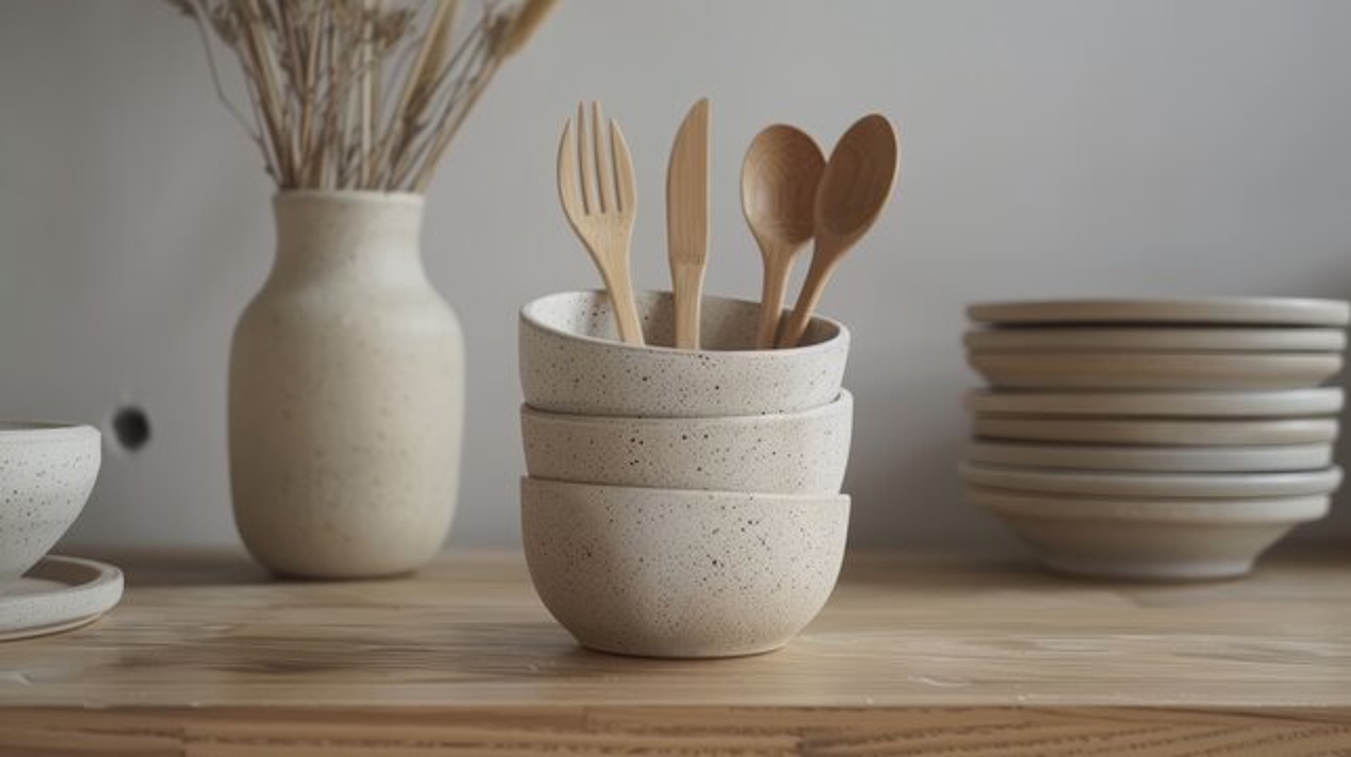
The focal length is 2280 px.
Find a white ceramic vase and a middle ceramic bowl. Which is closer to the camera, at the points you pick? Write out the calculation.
White ceramic vase: pixel (347, 394), depth ≈ 107.3 cm
Middle ceramic bowl: pixel (694, 451), depth ≈ 85.5 cm
Compare the depths: 85.5 < 107.3
Closer: middle ceramic bowl
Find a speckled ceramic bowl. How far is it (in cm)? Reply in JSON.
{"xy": [667, 373], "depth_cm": 85.4}
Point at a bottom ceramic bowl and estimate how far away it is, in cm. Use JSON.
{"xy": [1148, 533], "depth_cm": 108.0}
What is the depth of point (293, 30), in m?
1.068
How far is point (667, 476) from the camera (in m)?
0.857
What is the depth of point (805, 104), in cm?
122.4
